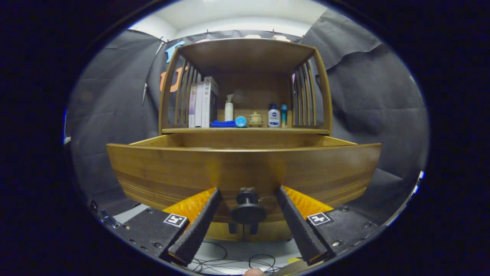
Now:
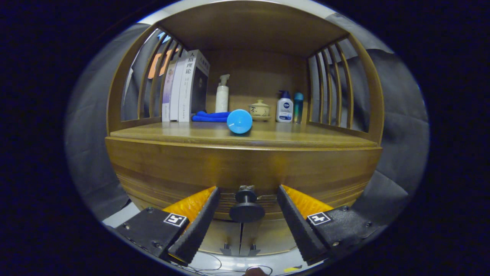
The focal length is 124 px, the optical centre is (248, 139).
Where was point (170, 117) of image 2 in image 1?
[195, 124]
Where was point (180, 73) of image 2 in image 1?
[200, 94]
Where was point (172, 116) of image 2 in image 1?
[196, 123]
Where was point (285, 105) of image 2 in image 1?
[273, 114]
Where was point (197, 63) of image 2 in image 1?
[211, 86]
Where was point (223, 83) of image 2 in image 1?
[229, 101]
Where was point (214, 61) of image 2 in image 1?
[221, 83]
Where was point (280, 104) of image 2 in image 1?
[269, 114]
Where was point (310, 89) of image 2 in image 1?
[292, 100]
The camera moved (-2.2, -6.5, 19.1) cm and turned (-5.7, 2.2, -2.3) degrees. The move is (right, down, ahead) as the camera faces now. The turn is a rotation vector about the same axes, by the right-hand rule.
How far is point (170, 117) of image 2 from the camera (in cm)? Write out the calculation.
Match in image 1: (195, 124)
Lens distortion: too large to triangulate
Depth ≈ 31.1 cm
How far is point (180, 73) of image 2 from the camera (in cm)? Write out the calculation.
Match in image 1: (200, 94)
Lens distortion: too large to triangulate
Depth ≈ 27.5 cm
